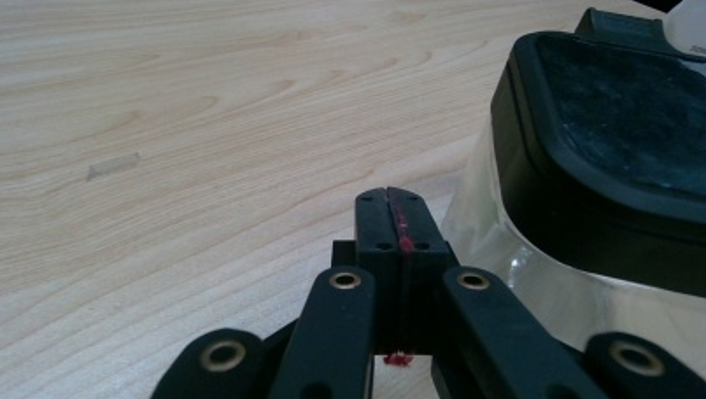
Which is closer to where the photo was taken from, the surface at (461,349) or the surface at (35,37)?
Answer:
The surface at (461,349)
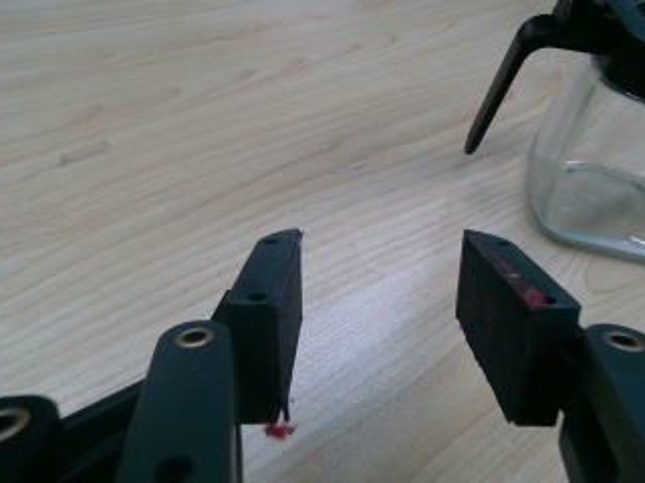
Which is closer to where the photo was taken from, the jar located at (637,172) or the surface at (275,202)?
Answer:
The jar located at (637,172)
